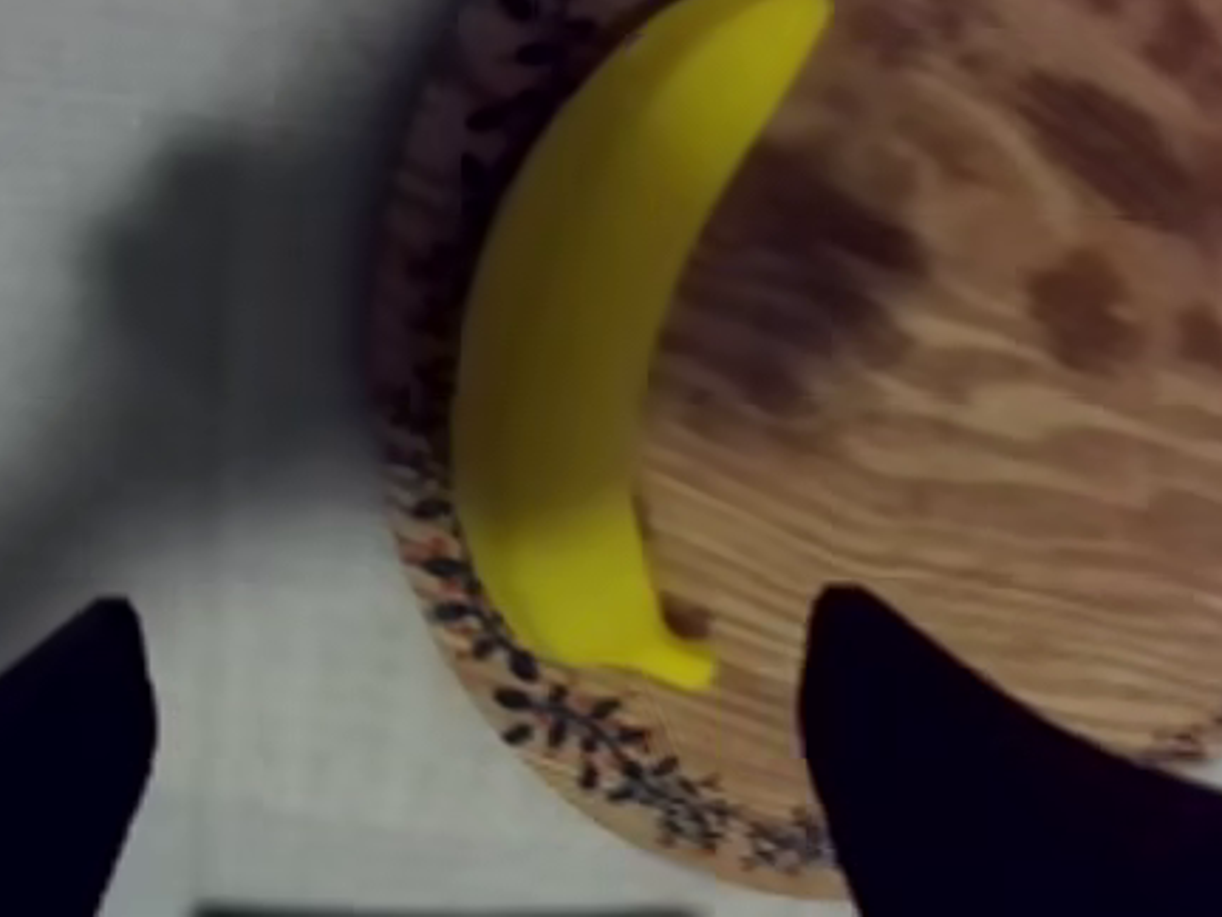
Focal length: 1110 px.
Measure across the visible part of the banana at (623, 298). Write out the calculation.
True size ≈ 12.4 cm
Opposite edges: (558, 662), (677, 1)
Apparent size = √((677 - 558)² + (662 - 1)²) = 672 px
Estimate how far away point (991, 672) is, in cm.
25.6
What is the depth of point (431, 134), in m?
0.197
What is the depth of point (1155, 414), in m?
0.237
